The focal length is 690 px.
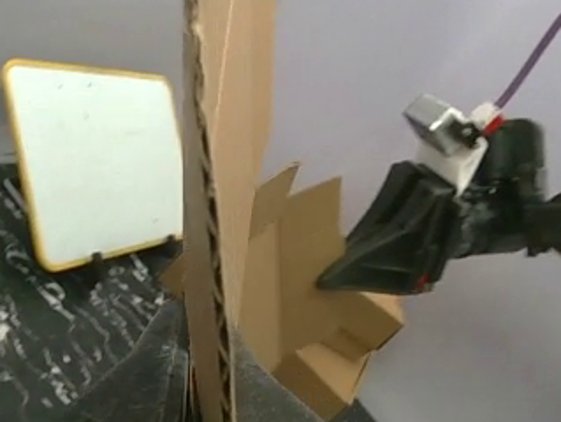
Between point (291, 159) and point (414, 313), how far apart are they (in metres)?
0.282

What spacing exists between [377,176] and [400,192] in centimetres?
38.2

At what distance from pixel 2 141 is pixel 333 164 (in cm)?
45.6

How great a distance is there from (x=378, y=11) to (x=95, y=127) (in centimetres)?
43.0

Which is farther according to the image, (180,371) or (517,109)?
(517,109)

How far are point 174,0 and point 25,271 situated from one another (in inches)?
15.35

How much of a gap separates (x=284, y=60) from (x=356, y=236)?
0.500 meters

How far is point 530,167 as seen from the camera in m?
0.597

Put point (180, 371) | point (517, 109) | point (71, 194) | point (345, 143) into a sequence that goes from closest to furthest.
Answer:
point (180, 371) < point (71, 194) < point (517, 109) < point (345, 143)

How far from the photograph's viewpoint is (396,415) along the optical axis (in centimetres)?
95.2

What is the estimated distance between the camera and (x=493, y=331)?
0.916 metres

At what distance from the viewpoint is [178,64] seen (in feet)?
3.154

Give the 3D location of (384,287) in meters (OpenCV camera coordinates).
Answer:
(0.085, 0.064, 0.584)

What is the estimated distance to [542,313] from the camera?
0.888m

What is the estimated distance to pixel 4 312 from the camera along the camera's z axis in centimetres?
60.9

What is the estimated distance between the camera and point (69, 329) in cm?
65.0

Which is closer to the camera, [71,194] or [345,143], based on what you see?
[71,194]

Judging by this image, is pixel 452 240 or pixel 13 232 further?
pixel 13 232

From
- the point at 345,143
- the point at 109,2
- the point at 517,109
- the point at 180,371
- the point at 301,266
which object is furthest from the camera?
the point at 345,143

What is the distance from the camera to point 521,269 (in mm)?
896

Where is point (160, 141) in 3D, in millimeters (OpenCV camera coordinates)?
(-152, -87, 863)

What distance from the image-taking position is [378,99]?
964mm

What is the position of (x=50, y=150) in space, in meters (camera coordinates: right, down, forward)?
(-0.233, -0.061, 0.679)
